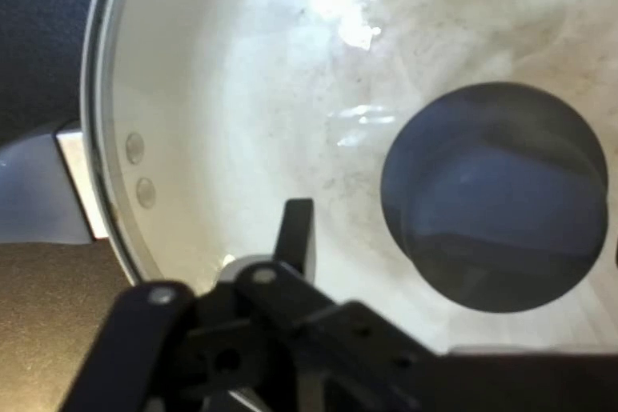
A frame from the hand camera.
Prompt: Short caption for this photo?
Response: Robot gripper over a pale pan

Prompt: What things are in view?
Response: Pale pan with handle, dark round object, black gripper

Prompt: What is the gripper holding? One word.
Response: Nothing

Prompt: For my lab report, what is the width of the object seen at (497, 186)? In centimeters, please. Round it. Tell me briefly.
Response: Maybe 6 cm.

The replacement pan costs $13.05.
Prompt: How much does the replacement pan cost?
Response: The replacement pan costs $13.05.

